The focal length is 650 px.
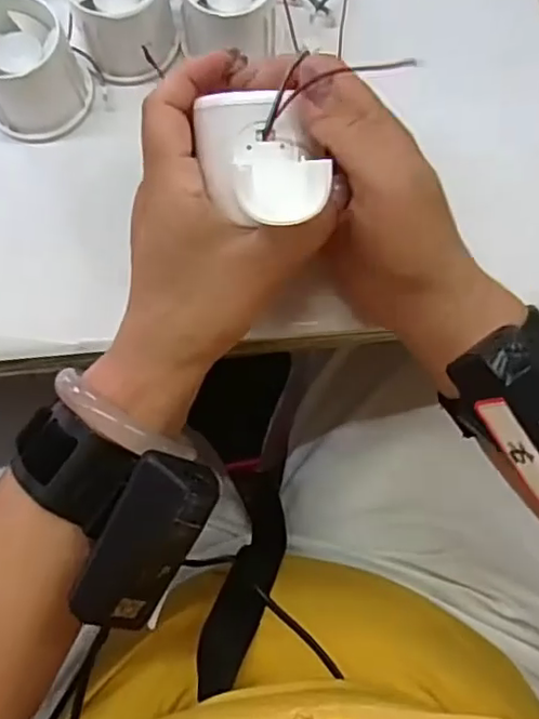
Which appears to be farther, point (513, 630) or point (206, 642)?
point (513, 630)

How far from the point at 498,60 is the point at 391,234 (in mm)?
181

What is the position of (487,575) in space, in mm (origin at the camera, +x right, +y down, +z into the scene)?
(133, 131, 409)

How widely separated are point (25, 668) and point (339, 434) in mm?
245

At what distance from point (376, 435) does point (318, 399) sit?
0.07 metres

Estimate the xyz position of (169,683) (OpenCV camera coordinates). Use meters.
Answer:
(-0.050, 0.163, 0.348)

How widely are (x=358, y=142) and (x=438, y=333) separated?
0.09m

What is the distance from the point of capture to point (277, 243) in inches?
10.33

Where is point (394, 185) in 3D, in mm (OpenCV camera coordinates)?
(50, -69, 253)

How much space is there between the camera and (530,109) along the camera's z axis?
1.172 ft

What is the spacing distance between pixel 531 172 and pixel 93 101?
247 millimetres

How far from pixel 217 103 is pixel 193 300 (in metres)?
0.09

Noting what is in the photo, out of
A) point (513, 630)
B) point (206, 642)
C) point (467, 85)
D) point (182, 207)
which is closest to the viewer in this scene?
point (182, 207)

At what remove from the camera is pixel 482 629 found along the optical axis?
0.40 meters

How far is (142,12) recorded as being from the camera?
32.5 centimetres

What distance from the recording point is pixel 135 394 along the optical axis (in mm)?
271

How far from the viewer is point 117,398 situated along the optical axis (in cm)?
27.1

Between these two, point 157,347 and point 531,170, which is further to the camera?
point 531,170

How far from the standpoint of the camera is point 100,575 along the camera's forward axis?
0.26m

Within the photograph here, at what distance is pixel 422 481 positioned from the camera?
1.421 feet

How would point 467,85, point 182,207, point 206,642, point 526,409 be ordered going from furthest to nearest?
point 467,85
point 206,642
point 182,207
point 526,409

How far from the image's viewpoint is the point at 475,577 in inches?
16.12
